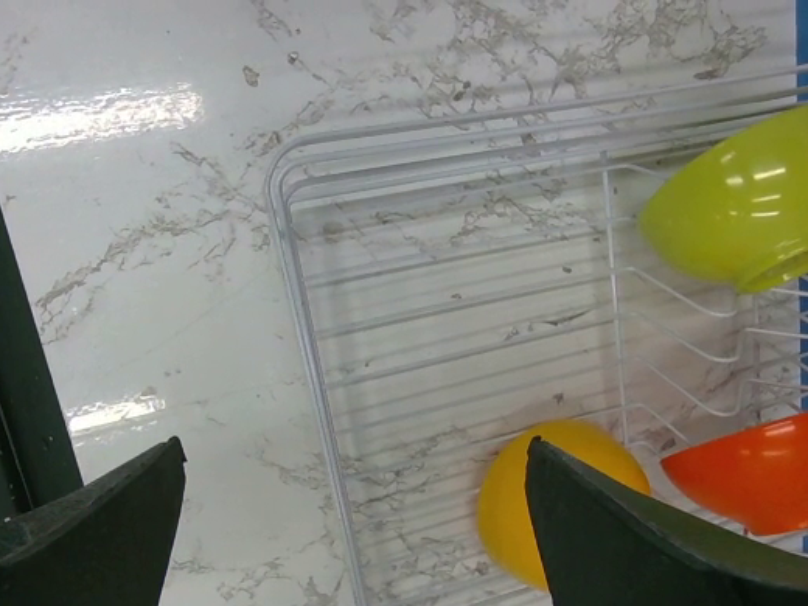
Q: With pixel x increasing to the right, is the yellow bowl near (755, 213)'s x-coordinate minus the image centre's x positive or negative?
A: Positive
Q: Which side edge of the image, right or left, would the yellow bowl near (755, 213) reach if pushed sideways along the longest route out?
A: Left
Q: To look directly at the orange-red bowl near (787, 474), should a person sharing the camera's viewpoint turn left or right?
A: Right
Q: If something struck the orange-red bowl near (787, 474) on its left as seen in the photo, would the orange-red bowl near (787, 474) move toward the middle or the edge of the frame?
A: The edge
